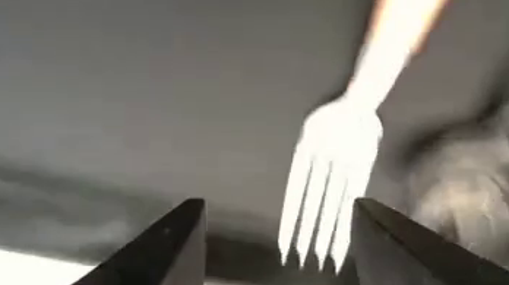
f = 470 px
Query: To grab the fork at (338, 168), do I steer left or right?
Result: right
Query: How much more forward travel do the fingers need to be level with the fork at (338, 168) (inches)? Just the number.
Result: 2.1
